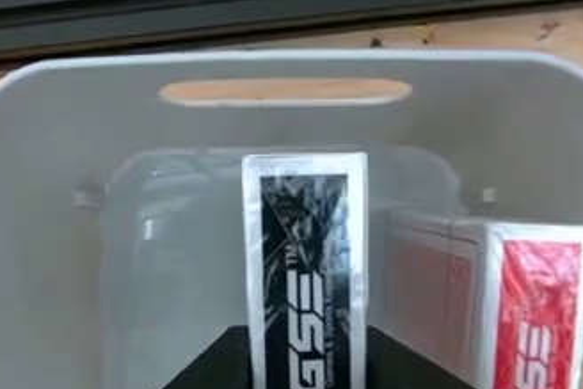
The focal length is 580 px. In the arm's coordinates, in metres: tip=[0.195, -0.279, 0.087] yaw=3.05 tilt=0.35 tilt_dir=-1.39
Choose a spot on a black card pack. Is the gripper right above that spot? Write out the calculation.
Black card pack: pixel (308, 354)
Going straight down, the gripper lands at: (299, 346)
Offset right in the image ≈ 0.002 m
Offset up in the image ≈ 0.002 m
Image right, in the arm's axes = (cos(yaw), sin(yaw)) = (cos(3.05), sin(3.05)) = (-0.996, 0.091)
Image up, in the arm's axes = (-sin(yaw), cos(yaw)) = (-0.091, -0.996)
Move = offset right × image right + offset up × image up = 0.002 × (-0.996, 0.091) + 0.002 × (-0.091, -0.996) = (-0.002, -0.002) m
New position = tip + move = (0.195, -0.279) + (-0.002, -0.002) = (0.193, -0.281) m
Distance to move = √((-0.002)² + (-0.002)²) = 0.003 m
Lined up (within 0.02 m)? 0.003 < 0.02, so yes
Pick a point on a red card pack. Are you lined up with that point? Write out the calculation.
Red card pack: pixel (525, 345)
Going straight down, the gripper lands at: (299, 346)
Offset right in the image ≈ 0.040 m
Offset up in the image ≈ 0.002 m
Image right, in the arm's axes = (cos(yaw), sin(yaw)) = (cos(3.05), sin(3.05)) = (-0.996, 0.091)
Image up, in the arm's axes = (-sin(yaw), cos(yaw)) = (-0.091, -0.996)
Move = offset right × image right + offset up × image up = 0.040 × (-0.996, 0.091) + 0.002 × (-0.091, -0.996) = (-0.040, 0.002) m
New position = tip + move = (0.195, -0.279) + (-0.040, 0.002) = (0.155, -0.277) m
Distance to move = √((-0.040)² + 0.002²) = 0.040 m
Lined up (within 0.02 m)? 0.040 ≥ 0.02, so no
